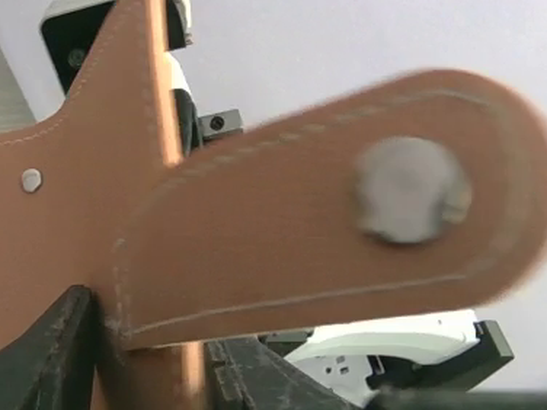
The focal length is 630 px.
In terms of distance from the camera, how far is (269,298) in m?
0.09

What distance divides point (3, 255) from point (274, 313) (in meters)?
0.09

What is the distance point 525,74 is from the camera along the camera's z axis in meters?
0.86

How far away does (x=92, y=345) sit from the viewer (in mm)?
124

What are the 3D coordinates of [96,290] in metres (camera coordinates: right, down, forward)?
(-0.039, 0.019, 0.133)

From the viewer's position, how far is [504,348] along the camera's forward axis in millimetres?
499

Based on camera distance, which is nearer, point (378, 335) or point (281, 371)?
point (281, 371)

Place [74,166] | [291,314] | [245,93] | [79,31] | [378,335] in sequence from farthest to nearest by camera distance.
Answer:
[245,93], [378,335], [79,31], [74,166], [291,314]

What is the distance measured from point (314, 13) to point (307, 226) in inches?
32.67

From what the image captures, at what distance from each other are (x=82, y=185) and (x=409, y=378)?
1.517 feet

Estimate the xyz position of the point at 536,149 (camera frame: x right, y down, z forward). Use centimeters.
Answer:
(2.5, -0.5, 6.8)

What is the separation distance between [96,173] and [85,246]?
0.02m

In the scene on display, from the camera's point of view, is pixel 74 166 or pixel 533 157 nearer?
pixel 533 157

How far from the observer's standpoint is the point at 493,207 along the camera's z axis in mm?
70

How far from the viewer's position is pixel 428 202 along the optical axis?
74 millimetres

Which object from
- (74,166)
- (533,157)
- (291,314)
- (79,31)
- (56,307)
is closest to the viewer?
(533,157)

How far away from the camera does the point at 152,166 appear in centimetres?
11.9

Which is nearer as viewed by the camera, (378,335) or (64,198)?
(64,198)

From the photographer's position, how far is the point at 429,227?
0.07 metres

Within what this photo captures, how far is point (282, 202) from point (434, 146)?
0.02m

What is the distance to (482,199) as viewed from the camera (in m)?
0.07

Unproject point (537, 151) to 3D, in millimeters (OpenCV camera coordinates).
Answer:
(25, -5, 68)

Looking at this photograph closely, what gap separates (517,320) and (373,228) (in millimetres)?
889
